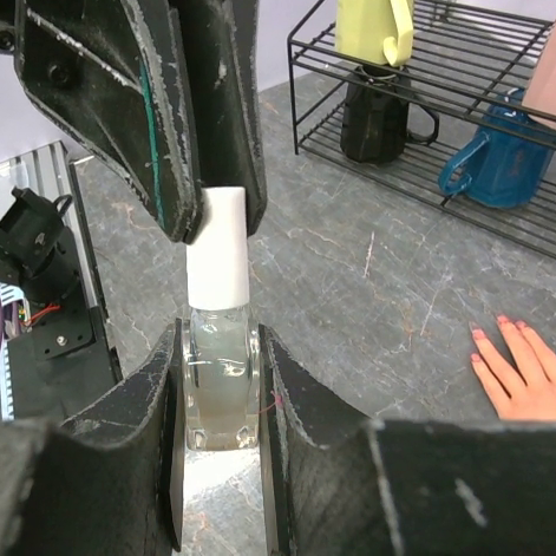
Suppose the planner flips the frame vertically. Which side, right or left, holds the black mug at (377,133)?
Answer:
Right.
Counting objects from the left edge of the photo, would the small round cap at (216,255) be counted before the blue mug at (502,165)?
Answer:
Yes.
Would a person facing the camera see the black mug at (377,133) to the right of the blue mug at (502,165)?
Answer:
Yes.
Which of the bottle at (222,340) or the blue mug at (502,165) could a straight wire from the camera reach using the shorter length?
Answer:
The bottle.
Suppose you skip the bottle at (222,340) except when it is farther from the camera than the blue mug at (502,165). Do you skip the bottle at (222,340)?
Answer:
Yes.
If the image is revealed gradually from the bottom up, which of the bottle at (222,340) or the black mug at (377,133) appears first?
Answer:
The bottle.
